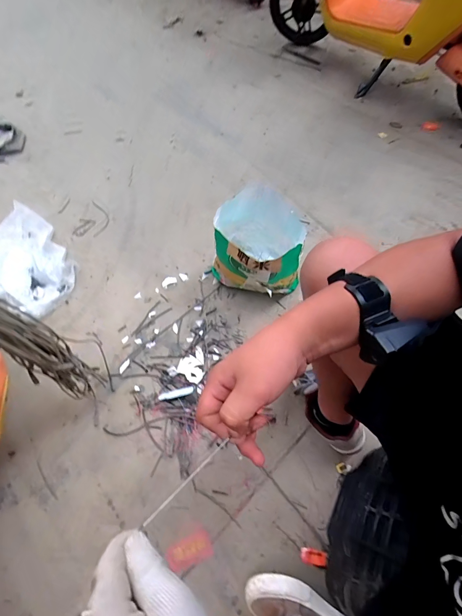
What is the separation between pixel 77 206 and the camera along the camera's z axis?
3.936 feet

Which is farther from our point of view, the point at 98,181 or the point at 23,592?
the point at 98,181

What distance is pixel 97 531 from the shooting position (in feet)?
2.250

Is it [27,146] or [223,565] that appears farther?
[27,146]

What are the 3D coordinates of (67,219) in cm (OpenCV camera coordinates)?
(-60.0, -32.7, 116.7)

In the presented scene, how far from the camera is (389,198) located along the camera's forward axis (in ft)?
3.999

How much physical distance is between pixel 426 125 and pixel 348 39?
557mm

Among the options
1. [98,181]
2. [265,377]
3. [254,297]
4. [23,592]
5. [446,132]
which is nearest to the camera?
[265,377]

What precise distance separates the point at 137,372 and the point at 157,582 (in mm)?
673

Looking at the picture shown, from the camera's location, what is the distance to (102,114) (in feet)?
5.103

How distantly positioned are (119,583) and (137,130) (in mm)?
1496

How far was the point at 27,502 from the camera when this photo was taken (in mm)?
711

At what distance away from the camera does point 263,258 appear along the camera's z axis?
1.028m

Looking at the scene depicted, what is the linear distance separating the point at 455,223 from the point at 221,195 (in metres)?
0.855

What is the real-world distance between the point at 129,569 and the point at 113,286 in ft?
2.877

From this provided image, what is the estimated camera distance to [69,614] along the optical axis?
613mm

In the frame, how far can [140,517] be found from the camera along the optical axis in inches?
26.77

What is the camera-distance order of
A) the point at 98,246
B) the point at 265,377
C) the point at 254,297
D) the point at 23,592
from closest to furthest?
the point at 265,377, the point at 23,592, the point at 254,297, the point at 98,246

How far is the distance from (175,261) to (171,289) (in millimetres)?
111

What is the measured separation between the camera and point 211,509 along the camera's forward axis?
27.34 inches

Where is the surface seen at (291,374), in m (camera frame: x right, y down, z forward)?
(0.054, 0.059, 0.282)

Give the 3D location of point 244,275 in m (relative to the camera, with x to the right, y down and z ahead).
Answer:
(0.035, -0.085, 0.825)

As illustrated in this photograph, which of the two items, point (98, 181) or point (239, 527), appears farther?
point (98, 181)
